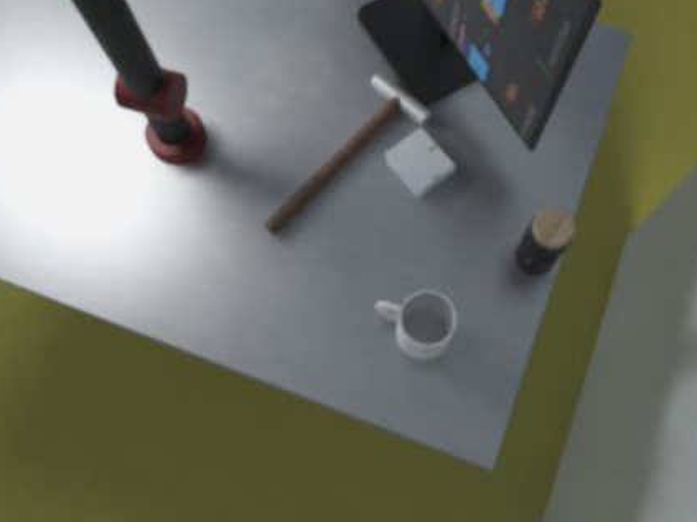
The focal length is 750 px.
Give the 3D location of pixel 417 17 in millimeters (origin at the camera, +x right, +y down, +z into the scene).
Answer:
(120, -417, 1269)

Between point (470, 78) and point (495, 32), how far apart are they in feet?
0.722

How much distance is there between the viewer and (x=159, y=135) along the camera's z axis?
3.795 ft

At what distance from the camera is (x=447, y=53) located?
1246mm

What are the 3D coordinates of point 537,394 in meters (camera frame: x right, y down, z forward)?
(0.488, 0.343, 1.894)

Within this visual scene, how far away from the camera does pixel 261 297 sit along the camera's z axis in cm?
114.1

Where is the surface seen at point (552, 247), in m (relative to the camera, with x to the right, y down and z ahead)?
(0.281, -0.018, 1.008)

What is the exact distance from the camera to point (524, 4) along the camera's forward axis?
90.0cm

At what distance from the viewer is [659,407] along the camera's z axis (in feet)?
4.099

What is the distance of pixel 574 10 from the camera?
81.0 centimetres

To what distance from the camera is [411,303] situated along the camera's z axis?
1069 millimetres

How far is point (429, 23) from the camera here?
123.6cm

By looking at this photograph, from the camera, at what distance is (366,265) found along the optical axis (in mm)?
1150
